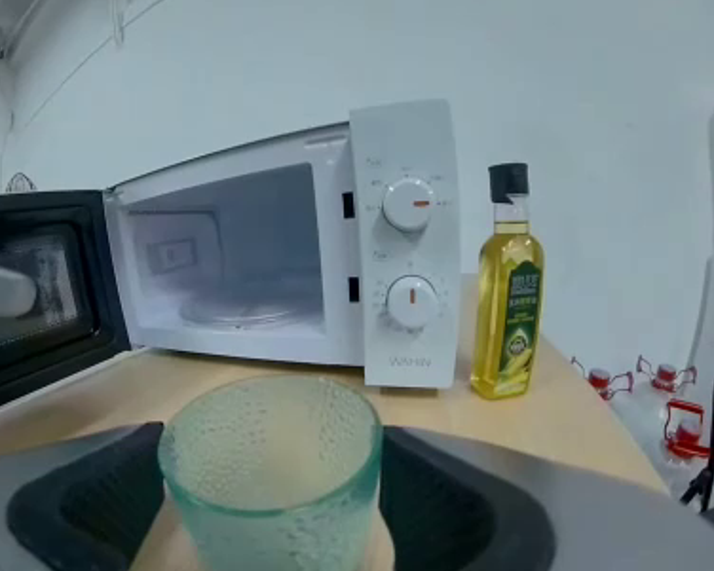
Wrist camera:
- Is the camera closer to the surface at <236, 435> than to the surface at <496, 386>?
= Yes.
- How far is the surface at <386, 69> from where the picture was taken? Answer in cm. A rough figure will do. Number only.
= 77
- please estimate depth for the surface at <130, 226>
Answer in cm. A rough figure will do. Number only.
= 31
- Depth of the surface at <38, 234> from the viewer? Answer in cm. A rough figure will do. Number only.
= 20
